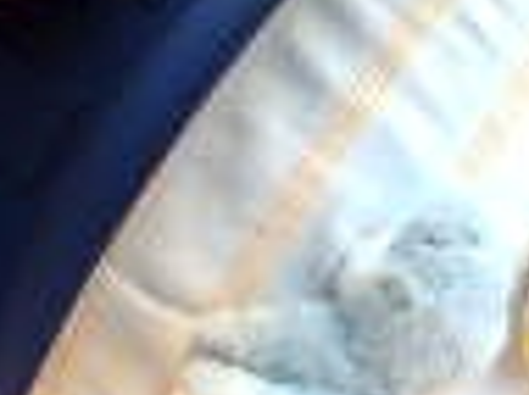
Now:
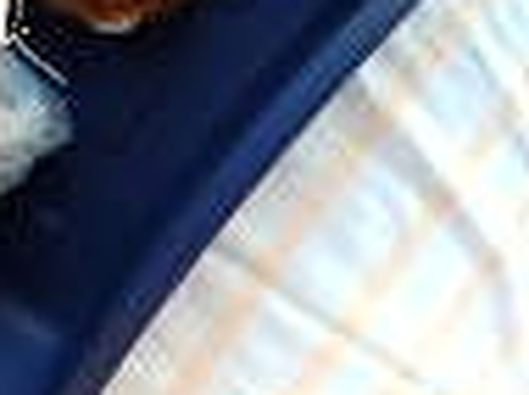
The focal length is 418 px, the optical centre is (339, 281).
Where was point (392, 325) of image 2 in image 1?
hidden
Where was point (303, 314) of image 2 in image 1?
hidden
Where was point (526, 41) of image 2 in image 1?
out of view
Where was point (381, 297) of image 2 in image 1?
hidden
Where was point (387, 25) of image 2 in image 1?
out of view
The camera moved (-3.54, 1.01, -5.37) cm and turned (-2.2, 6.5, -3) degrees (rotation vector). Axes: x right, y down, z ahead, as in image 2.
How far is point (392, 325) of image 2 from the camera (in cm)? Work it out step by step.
Same point in image 1: hidden, so can't triangulate
Depth: about 27.8 cm
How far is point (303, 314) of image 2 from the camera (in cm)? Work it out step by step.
Same point in image 1: hidden, so can't triangulate
Depth: about 25.6 cm
